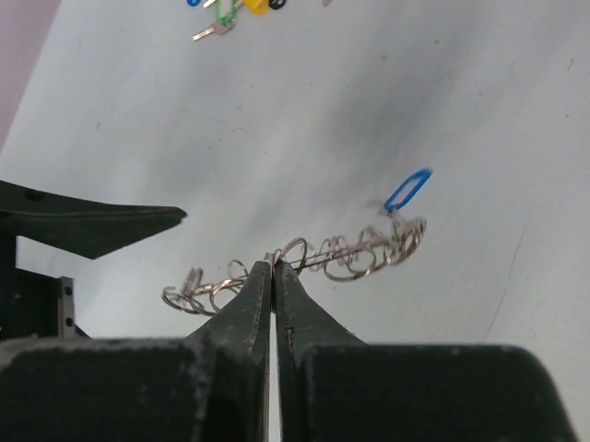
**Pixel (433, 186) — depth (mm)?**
about 351 millimetres

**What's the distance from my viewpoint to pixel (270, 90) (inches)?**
about 16 inches

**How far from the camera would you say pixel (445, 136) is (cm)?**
about 35 centimetres

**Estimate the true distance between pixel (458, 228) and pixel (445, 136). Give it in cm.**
about 8 centimetres

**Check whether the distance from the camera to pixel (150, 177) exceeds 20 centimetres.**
yes

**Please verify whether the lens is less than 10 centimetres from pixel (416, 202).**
no

